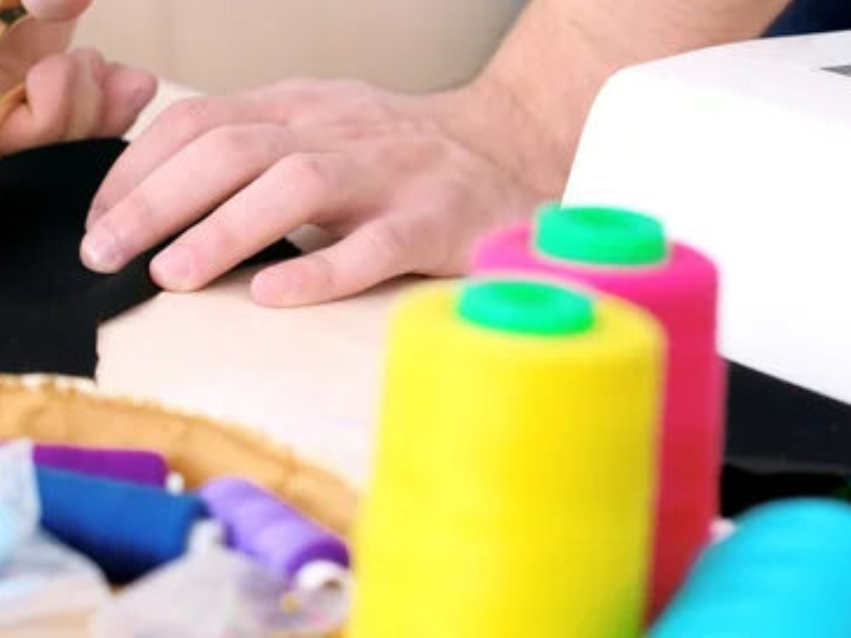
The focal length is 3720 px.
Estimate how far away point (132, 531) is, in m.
0.868
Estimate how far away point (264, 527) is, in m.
0.865
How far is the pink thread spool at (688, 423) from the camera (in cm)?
84.1
